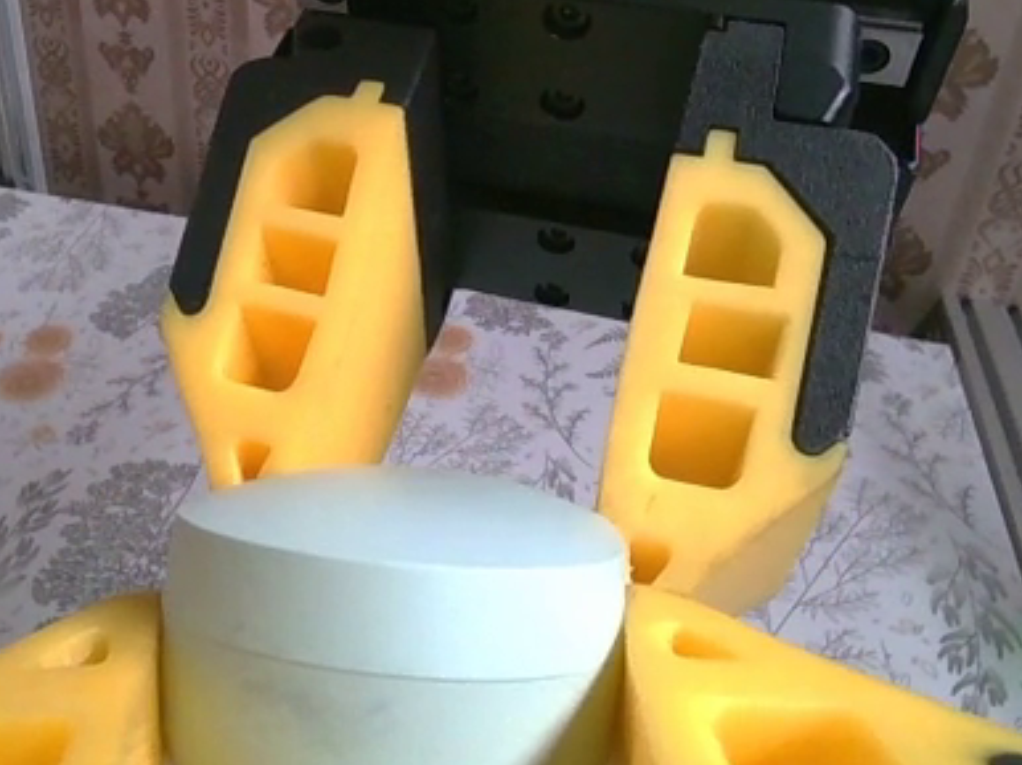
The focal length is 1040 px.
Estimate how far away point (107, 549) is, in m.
0.49
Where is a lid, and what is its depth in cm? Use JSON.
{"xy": [374, 570], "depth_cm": 7.1}
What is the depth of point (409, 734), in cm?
7.1
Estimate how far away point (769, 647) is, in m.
0.08
